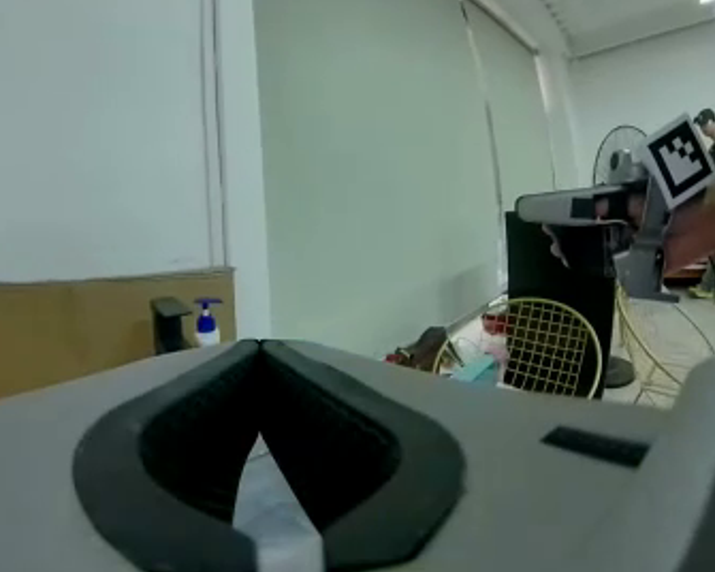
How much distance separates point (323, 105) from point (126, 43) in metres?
0.685

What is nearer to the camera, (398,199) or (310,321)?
(310,321)

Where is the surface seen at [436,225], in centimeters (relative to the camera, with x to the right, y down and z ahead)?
(37.0, -26.7, 152.4)

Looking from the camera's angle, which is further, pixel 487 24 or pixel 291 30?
pixel 487 24

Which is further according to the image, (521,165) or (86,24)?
(521,165)

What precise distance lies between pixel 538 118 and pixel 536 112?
69 millimetres

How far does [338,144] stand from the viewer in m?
1.042

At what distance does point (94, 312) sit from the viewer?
46.4 cm

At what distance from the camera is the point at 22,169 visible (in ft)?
1.107

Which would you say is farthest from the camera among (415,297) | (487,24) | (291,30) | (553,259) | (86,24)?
(487,24)

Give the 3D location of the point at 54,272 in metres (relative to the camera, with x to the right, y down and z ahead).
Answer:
(-0.522, 0.015, 0.419)

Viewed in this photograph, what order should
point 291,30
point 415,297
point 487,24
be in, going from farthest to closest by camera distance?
point 487,24 → point 415,297 → point 291,30

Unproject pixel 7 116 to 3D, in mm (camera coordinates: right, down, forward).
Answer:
(-599, -253, 289)

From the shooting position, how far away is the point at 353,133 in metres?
1.087

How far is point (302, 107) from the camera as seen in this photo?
915 millimetres

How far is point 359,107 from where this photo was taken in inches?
43.09

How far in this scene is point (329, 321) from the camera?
1.127 metres

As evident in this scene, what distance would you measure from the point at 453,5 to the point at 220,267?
222.6 centimetres

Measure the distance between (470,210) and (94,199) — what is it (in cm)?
174.2

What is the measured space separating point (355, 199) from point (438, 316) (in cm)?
77.6

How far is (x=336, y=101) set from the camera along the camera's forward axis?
1011 mm

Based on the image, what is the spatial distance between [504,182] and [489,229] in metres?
0.426

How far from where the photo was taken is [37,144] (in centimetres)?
34.4
